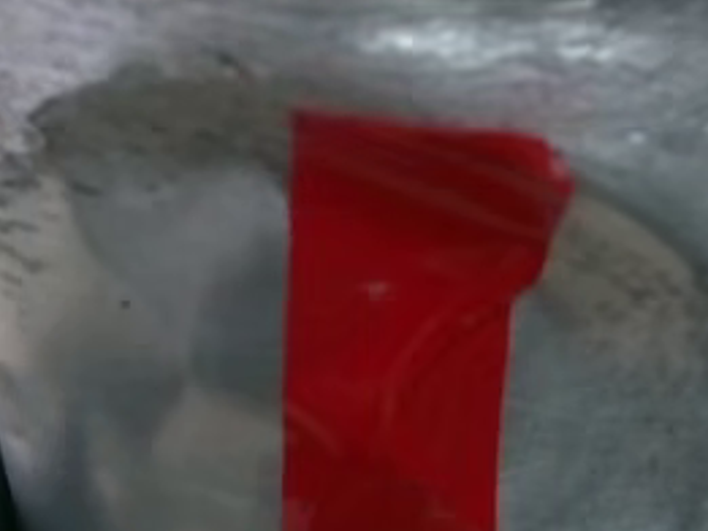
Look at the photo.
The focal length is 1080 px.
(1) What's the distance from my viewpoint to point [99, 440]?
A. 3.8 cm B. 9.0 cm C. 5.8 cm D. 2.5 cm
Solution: C. 5.8 cm
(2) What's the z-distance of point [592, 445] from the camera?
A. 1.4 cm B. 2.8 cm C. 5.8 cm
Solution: C. 5.8 cm
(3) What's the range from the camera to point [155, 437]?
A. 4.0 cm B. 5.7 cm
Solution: B. 5.7 cm
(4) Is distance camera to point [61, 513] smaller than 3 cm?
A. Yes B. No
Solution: B. No
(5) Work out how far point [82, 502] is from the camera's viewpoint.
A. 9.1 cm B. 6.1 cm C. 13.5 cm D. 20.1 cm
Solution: B. 6.1 cm
